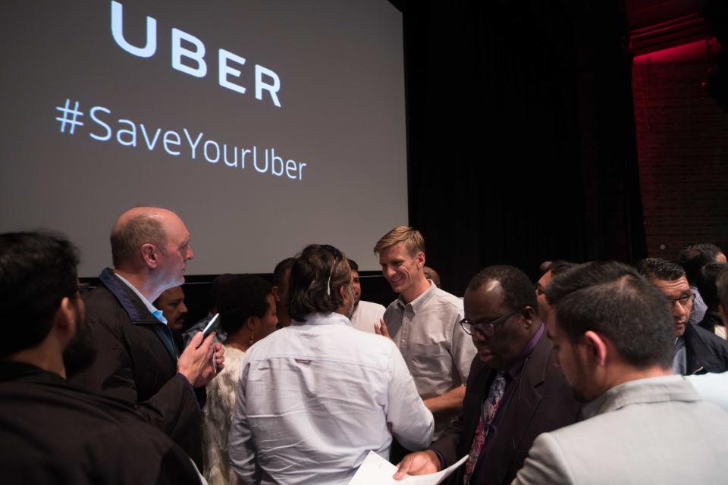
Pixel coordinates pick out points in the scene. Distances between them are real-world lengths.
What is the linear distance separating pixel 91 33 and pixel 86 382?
206cm

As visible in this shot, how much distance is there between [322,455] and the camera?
61.1 inches

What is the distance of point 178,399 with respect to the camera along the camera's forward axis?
159cm

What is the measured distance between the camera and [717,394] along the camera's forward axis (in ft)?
4.12

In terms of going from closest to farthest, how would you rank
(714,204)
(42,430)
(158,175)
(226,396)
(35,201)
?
(42,430)
(226,396)
(35,201)
(158,175)
(714,204)

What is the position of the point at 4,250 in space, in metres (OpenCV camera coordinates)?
(-0.68, 0.02, 0.93)

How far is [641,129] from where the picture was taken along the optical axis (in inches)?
315

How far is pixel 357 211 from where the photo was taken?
4.59 metres

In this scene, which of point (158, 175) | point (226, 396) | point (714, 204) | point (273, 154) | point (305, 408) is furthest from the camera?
point (714, 204)

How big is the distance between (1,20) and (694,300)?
14.6 ft

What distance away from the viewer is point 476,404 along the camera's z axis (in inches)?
66.1

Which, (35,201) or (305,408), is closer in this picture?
(305,408)

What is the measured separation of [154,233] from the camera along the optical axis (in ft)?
6.14

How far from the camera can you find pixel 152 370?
167 cm

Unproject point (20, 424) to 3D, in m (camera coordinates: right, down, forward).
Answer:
(-0.58, 0.31, 0.82)

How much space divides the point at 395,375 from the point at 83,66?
2.31 meters

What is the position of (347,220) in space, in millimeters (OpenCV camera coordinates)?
(-148, -203, 4453)

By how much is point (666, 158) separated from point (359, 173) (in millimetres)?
5873

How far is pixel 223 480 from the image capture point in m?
1.95

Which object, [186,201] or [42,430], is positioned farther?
[186,201]

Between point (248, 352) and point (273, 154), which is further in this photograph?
point (273, 154)

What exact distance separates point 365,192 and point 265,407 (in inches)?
129

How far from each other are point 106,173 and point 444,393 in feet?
7.05
